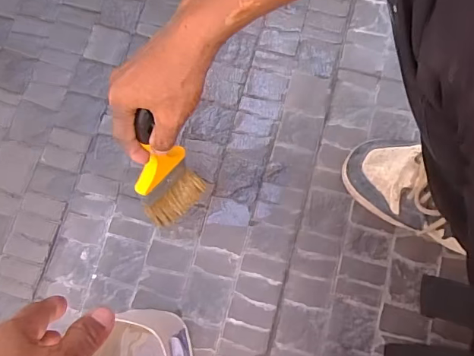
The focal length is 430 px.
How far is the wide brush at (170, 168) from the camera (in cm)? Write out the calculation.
Edge pixels: (137, 110), (201, 199)
Actual span across the view: about 12.5 cm
Span in the image = sqrt((201 - 137)^2 + (199 - 110)^2) = 110 px
Depth = focal length * actual span / span in the image = 430 * 12.5 / 110 = 48.9 cm
